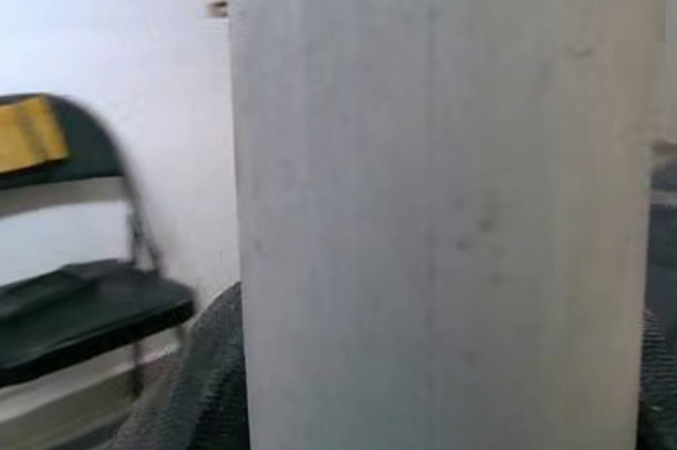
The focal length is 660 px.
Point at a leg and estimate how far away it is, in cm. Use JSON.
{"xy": [442, 225], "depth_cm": 5.4}
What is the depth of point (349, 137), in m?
0.055
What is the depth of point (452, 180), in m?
0.055
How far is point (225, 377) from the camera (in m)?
0.065
